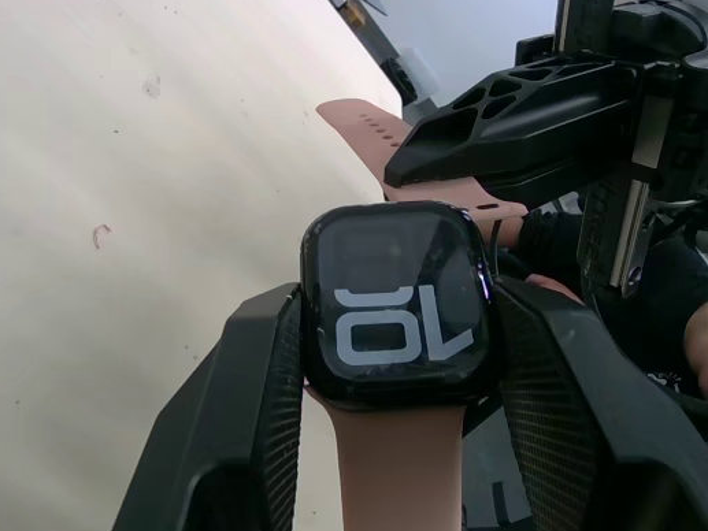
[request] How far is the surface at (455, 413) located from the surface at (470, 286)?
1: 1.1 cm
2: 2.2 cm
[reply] 2: 2.2 cm
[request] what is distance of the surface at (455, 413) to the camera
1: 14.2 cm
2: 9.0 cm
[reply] 2: 9.0 cm
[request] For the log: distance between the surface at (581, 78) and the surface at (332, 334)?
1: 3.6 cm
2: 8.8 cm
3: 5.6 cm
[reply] 2: 8.8 cm
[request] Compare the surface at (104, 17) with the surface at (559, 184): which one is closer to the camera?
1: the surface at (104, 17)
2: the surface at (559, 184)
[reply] 2: the surface at (559, 184)
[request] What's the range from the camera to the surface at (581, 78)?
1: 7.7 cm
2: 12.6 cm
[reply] 2: 12.6 cm
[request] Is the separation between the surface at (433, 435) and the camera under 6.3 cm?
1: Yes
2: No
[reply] 2: No
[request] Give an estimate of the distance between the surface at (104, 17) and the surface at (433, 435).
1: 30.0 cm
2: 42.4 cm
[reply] 1: 30.0 cm
